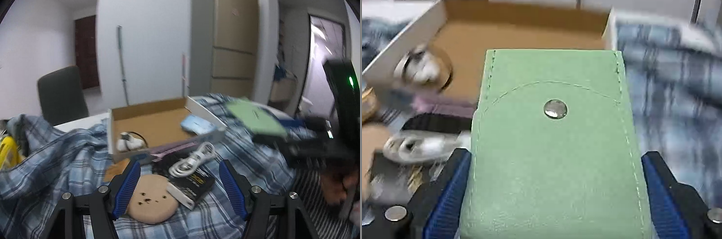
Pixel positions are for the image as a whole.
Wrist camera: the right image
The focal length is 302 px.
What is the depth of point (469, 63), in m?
0.344
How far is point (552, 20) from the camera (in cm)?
39.0
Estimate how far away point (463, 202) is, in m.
0.100
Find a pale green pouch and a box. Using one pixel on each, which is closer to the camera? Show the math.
Pale green pouch: pixel (554, 156), depth ≈ 11.4 cm
Box: pixel (525, 24), depth ≈ 39.9 cm
Comparison: 11.4 < 39.9
Closer: pale green pouch
